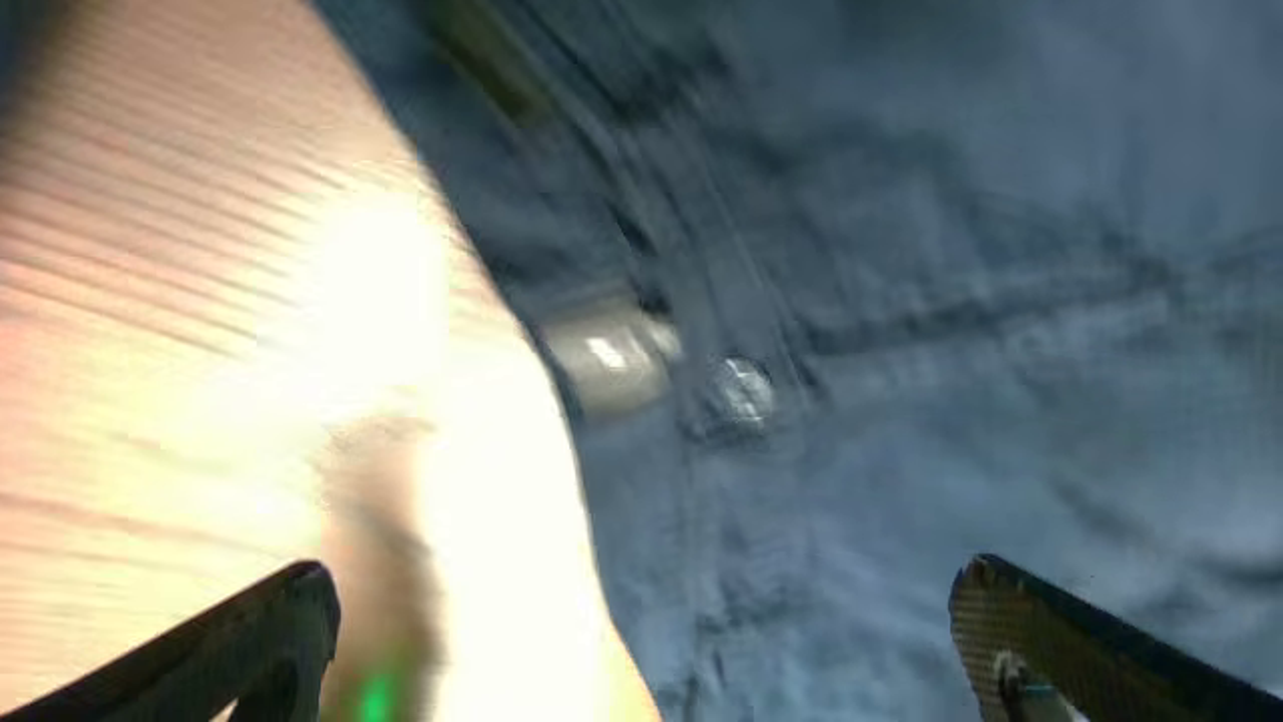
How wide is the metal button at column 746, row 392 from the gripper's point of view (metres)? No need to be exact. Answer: My estimate is 0.02 m.
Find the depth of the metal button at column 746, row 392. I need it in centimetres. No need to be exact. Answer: That's 23 cm.
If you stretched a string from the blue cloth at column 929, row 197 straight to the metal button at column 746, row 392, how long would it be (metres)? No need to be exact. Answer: The distance is about 0.09 m.
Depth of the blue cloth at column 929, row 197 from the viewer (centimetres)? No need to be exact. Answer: Around 21 cm.
